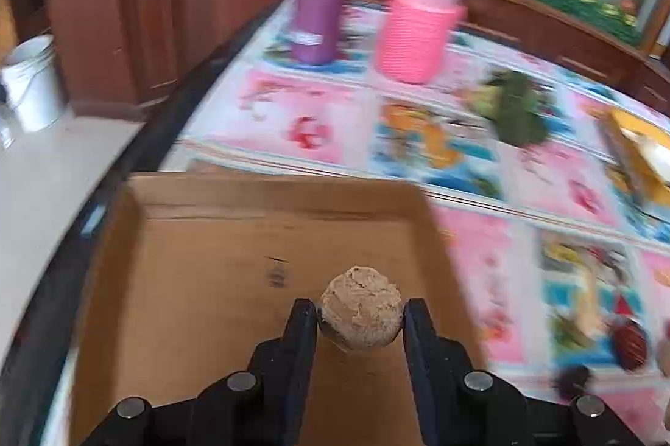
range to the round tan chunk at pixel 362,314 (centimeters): 11
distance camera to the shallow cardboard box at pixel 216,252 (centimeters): 23
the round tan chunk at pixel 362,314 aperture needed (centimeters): 3
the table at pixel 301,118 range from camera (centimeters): 34
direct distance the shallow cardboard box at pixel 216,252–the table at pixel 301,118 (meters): 0.17
